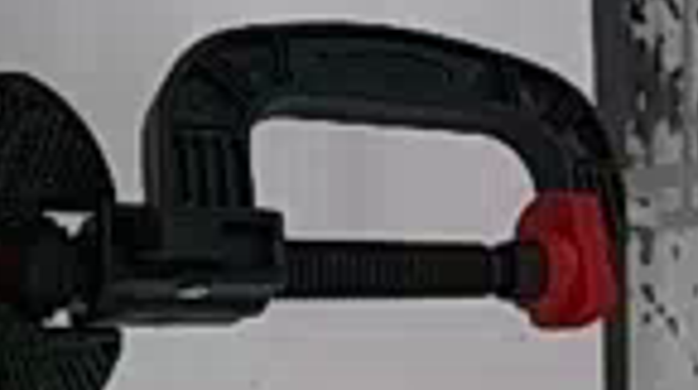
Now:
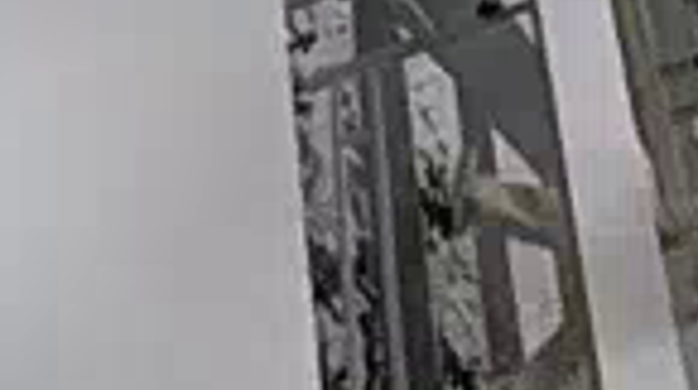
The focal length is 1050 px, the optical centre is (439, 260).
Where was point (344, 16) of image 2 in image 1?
out of view
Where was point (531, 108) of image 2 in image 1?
out of view
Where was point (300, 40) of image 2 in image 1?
out of view
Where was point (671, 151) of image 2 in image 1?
out of view
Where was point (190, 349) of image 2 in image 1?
out of view
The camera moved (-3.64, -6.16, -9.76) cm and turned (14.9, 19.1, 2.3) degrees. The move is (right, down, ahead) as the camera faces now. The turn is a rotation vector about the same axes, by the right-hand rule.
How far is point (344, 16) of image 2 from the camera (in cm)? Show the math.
In image 1: out of view, so can't triangulate
Depth by eye: about 284.5 cm
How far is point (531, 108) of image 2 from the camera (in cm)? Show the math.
In image 1: out of view, so can't triangulate
Depth by eye: about 441.1 cm
